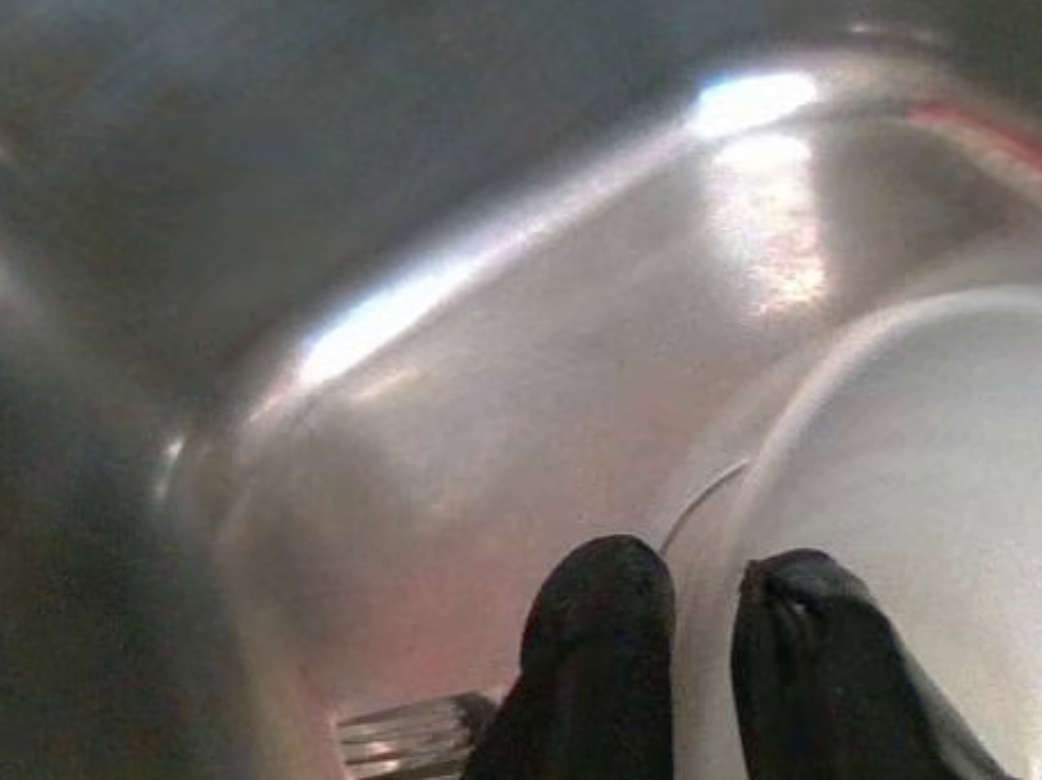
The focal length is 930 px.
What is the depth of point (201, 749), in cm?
23.6
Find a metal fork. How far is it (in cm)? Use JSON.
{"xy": [415, 740], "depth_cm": 25.3}
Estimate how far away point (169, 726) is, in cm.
23.3
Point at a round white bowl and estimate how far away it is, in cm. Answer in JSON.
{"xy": [1024, 644], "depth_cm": 15.4}
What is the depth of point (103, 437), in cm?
25.7
